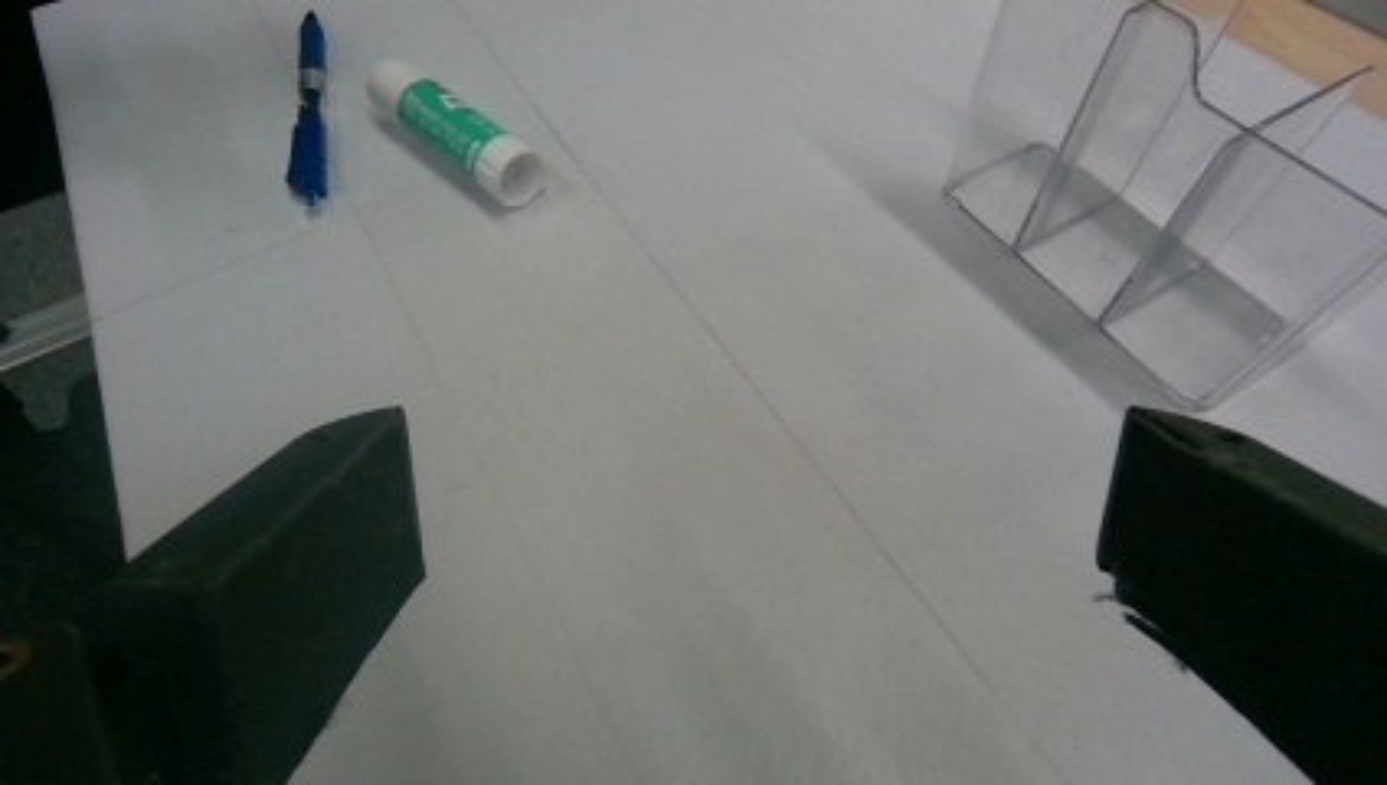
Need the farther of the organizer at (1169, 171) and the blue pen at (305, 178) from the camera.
blue pen
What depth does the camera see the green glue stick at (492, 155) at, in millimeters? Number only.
278
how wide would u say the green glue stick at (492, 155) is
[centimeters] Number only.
2.1
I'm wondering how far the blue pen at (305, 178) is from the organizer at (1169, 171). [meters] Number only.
0.317
